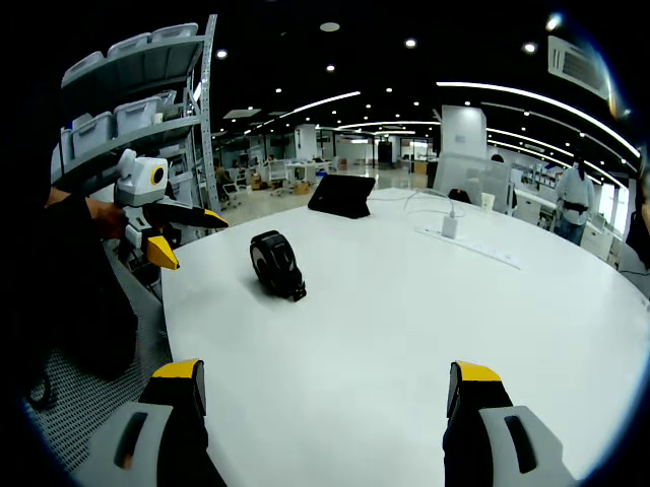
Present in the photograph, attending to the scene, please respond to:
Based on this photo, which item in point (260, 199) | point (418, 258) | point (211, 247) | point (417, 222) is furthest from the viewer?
point (260, 199)

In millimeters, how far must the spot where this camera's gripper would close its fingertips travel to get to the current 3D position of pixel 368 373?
92

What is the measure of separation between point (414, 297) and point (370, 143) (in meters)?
5.530

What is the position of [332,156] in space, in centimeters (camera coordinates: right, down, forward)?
(12.9, -253.7, 497.3)

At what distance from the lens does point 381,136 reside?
479.8cm

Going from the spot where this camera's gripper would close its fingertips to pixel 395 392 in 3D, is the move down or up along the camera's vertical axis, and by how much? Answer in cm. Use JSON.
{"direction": "down", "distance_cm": 6.5}

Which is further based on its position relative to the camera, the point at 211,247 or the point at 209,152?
the point at 209,152

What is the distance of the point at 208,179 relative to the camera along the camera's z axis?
90.2 cm

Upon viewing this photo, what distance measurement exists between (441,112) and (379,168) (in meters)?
2.193

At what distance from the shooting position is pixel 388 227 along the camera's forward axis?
55.4cm

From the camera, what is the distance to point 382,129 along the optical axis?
4714 millimetres

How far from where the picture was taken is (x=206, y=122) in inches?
29.53

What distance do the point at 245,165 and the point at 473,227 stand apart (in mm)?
5620

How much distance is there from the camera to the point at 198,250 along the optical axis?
0.491 m

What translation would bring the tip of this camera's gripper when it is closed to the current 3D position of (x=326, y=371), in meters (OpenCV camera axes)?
(-0.005, 0.053, 0.070)

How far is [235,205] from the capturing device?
3871mm

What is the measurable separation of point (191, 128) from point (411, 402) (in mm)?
1334

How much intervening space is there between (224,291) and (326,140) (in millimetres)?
5574

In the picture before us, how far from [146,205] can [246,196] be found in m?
4.657

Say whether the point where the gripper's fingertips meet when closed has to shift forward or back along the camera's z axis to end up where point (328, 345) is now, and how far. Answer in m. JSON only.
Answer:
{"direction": "forward", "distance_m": 0.102}

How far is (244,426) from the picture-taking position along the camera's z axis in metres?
0.137

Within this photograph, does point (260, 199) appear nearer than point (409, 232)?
No

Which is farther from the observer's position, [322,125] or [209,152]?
[322,125]

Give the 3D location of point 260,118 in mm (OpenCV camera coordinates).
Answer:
(-1788, -3738, 4672)

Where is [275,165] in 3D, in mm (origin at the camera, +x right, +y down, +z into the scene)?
(-1213, -2161, 4623)

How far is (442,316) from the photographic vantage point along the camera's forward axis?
253mm

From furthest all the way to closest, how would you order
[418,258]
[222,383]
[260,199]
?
[260,199], [418,258], [222,383]
